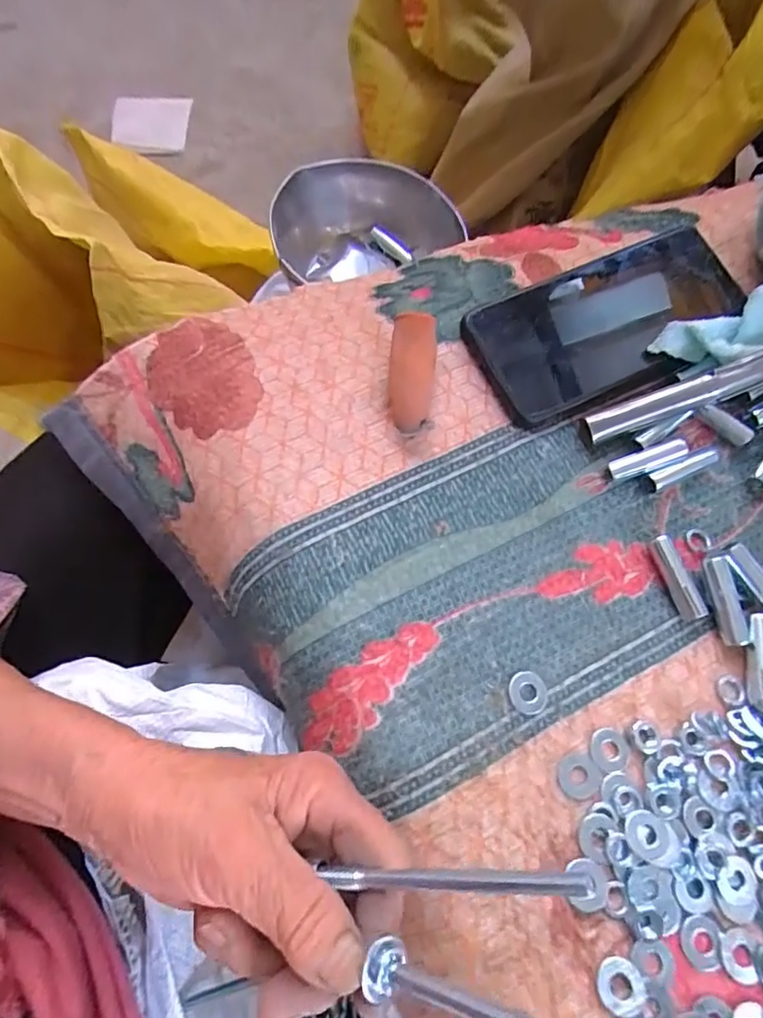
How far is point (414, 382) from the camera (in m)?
0.280
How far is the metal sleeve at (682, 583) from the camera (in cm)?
27.4
